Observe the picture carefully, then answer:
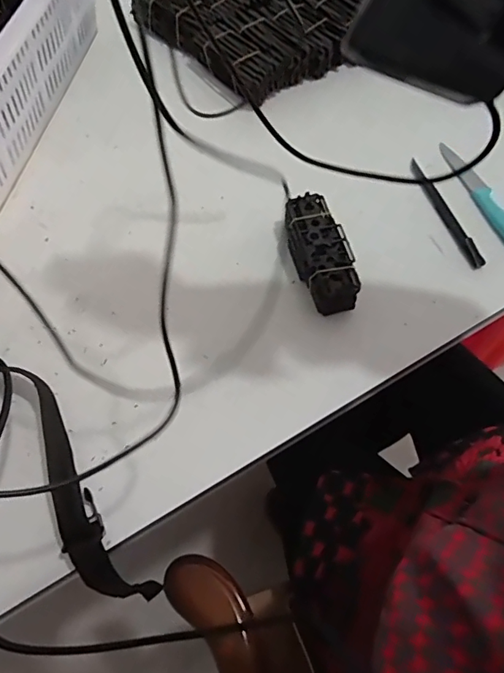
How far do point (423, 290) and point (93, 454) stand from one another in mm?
357

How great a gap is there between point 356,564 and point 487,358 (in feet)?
3.54

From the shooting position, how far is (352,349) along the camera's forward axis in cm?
47.8

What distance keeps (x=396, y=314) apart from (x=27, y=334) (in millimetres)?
365

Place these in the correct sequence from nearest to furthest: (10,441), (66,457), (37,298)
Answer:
(66,457)
(10,441)
(37,298)

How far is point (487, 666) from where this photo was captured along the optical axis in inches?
8.68

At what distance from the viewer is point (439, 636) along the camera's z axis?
0.24 m

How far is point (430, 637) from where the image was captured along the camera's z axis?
0.801 feet

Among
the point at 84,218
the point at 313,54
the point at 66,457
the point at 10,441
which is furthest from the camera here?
the point at 313,54

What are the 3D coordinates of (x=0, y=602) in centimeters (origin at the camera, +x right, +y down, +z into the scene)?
(-19.2, 20.3, 37.3)

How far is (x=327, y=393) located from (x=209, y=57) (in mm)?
475

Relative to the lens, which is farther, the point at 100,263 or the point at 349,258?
the point at 100,263

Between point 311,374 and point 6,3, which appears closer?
point 311,374

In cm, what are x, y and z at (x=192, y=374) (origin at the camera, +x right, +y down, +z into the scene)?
(-5.5, 3.5, 45.2)

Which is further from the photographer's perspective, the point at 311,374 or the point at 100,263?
the point at 100,263

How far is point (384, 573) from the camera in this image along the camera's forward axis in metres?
0.45

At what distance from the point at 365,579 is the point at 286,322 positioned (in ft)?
0.84

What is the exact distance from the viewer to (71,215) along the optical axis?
0.55 m

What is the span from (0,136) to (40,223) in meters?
0.09

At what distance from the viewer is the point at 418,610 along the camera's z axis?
268 mm

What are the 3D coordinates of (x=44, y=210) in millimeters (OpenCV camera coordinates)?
(-239, -144, 561)

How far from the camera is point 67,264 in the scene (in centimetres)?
51.6

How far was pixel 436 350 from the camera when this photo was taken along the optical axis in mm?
471
